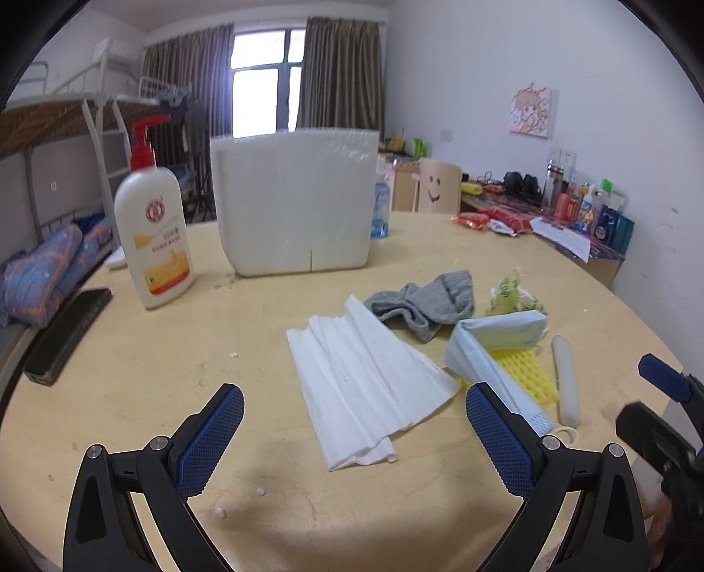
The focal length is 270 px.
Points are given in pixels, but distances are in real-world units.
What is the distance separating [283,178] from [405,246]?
21.8 centimetres

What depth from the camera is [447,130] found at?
5.669 feet

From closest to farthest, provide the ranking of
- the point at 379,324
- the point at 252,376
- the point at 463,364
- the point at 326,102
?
the point at 463,364 → the point at 252,376 → the point at 379,324 → the point at 326,102

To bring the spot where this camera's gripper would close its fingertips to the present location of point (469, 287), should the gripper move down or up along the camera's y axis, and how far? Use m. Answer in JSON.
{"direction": "up", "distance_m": 0.051}

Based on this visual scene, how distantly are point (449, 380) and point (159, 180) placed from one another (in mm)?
314

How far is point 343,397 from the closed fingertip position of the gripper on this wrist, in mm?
40

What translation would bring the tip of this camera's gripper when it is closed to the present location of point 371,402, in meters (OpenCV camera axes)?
(0.011, 0.025, 0.030)

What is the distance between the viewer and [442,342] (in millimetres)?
225

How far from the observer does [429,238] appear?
433mm

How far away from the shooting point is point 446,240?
0.438 metres

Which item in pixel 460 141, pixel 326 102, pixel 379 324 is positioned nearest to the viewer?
pixel 379 324

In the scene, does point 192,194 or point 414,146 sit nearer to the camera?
point 414,146

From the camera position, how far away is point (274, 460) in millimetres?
133

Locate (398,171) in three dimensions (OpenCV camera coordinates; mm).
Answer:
(280, -837, 1525)

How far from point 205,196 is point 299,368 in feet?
9.619

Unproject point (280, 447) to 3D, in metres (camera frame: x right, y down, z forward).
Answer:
(-0.043, 0.083, 0.140)

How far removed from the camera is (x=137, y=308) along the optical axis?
0.777 ft

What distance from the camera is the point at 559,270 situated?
0.389m

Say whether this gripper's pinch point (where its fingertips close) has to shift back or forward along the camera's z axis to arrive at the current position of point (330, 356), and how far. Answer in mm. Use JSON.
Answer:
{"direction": "forward", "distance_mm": 60}

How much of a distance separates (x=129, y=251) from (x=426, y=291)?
11.41 inches

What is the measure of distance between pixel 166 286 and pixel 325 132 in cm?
22.8

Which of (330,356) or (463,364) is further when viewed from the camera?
(330,356)

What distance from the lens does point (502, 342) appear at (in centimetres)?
17.6

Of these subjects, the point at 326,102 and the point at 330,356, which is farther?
the point at 326,102

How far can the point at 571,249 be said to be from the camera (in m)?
0.517

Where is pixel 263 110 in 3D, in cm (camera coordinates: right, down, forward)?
(-118.1, -256.7, 272.7)
